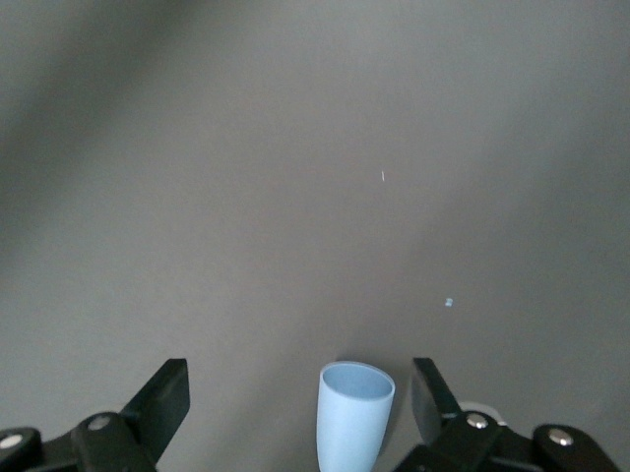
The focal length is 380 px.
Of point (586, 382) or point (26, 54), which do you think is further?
point (26, 54)

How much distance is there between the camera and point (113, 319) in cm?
45.2

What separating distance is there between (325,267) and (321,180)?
10.0cm

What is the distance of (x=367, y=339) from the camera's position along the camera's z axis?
1.433 feet

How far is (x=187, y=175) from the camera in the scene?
0.445 metres

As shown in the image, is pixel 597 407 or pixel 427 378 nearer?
pixel 427 378

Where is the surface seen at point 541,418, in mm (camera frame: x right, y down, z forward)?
(254, 205, 427)

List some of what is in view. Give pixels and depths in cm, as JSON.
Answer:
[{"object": "cup", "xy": [354, 412], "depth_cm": 37.8}]

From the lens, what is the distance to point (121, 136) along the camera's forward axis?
17.65 inches

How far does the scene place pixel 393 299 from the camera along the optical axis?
0.434 m

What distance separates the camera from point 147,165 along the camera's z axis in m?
0.447

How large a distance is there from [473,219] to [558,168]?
109mm

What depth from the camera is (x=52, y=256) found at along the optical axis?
1.494 feet

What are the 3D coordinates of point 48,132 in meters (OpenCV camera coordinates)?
(-0.323, -0.127, 0.453)

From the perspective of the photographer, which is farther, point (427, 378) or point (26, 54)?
point (26, 54)

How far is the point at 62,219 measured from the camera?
45.4 centimetres

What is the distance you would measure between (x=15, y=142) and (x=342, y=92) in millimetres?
396

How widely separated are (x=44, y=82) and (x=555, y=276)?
25.11 inches
